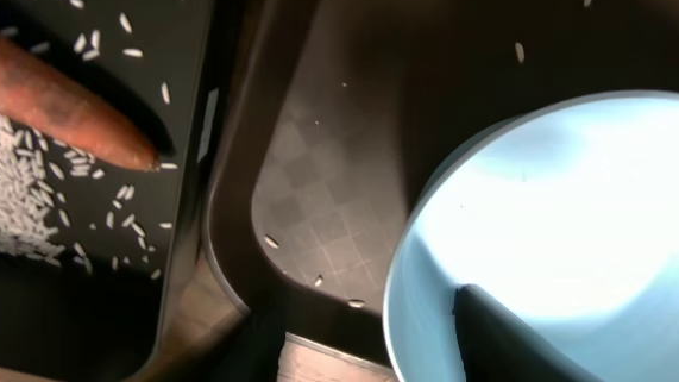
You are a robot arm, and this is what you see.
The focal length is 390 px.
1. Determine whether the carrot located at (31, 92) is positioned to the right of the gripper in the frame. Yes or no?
No
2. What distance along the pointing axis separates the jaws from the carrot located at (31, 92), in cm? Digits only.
4.5
